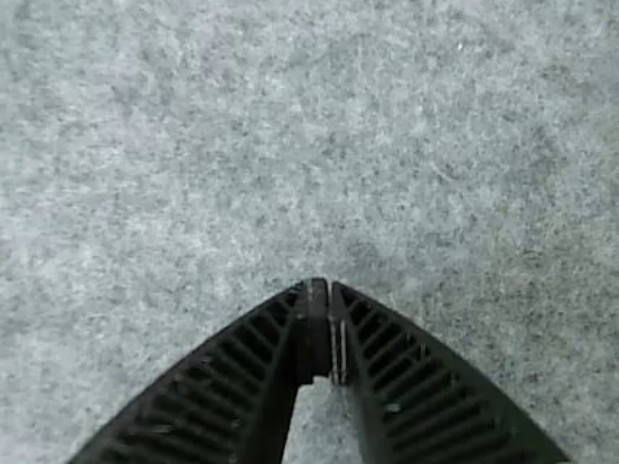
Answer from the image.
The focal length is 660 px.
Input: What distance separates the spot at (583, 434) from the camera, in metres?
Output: 0.16 metres
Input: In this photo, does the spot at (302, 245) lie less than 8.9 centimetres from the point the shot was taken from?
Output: Nope
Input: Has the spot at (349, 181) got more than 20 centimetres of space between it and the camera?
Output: Nope
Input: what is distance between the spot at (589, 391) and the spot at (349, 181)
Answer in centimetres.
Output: 8 centimetres
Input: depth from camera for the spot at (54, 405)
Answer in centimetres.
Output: 18 centimetres
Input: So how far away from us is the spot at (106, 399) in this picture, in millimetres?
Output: 175 millimetres
